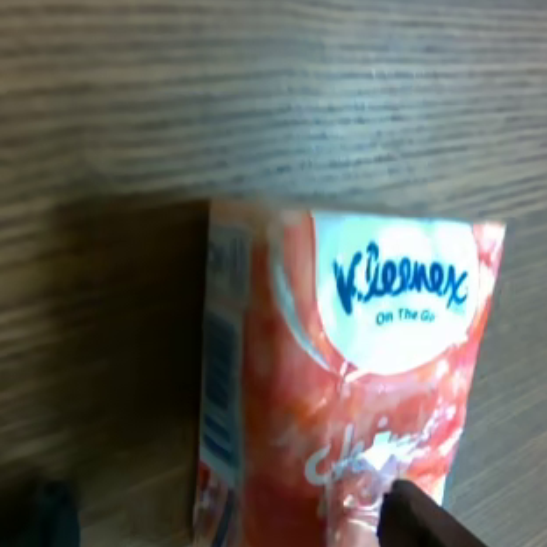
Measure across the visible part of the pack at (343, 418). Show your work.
Actual size ≈ 5.0 cm
Edge pixels: (201, 409), (463, 427)
Apparent size = √((463 − 201)² + (427 − 409)²) = 263 px
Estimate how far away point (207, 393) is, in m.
0.102
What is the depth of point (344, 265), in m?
0.084
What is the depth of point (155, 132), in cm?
9.4
